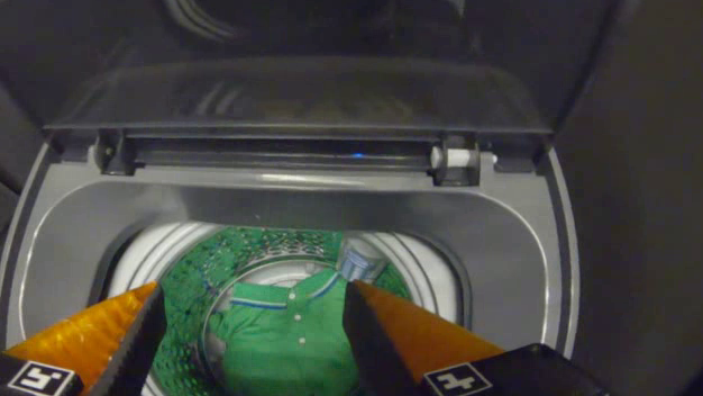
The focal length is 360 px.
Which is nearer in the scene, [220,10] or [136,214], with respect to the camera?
[220,10]

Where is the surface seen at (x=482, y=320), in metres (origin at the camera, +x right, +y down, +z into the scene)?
(0.090, 0.093, 0.215)

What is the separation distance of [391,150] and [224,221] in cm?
12.3

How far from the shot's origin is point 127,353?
0.085 metres

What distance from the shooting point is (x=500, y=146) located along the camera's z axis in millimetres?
214

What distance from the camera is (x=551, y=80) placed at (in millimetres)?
179

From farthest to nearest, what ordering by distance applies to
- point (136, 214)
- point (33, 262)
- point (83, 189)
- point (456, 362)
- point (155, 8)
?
point (136, 214)
point (83, 189)
point (33, 262)
point (155, 8)
point (456, 362)

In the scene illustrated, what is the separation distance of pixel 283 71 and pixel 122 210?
15.8cm

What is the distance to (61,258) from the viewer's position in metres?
0.180

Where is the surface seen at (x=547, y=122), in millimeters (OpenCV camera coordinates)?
(133, -49, 208)

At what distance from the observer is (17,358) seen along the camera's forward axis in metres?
0.056

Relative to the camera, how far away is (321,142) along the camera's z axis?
0.208 metres

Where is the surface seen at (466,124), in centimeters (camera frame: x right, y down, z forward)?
(7.2, -4.8, 21.0)

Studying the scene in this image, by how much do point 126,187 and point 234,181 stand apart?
0.238 ft

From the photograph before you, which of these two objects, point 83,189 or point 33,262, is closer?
point 33,262

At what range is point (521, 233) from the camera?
0.193 meters

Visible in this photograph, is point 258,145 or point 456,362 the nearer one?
point 456,362

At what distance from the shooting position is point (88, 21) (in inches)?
4.93

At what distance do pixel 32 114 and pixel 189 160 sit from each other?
0.129 metres

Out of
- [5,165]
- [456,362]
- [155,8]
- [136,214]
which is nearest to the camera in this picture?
[456,362]

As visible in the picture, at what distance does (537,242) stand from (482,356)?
0.112 meters

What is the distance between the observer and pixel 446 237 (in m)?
0.232

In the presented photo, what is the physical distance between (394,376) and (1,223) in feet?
4.029
